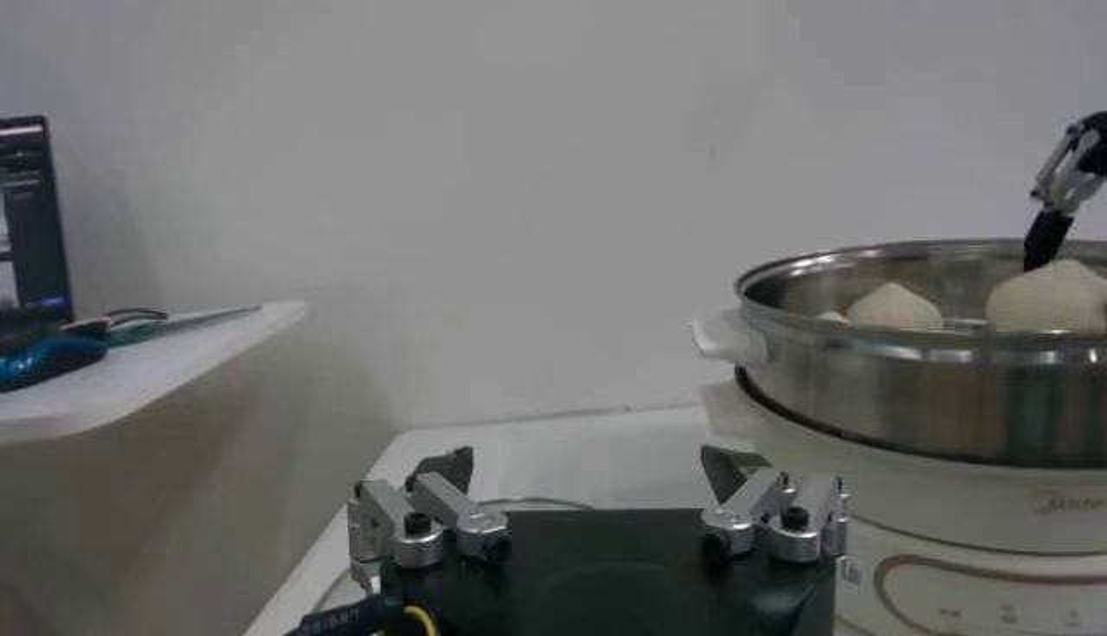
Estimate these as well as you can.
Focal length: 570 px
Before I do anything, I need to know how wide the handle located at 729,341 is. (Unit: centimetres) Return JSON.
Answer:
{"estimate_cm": 4.1}
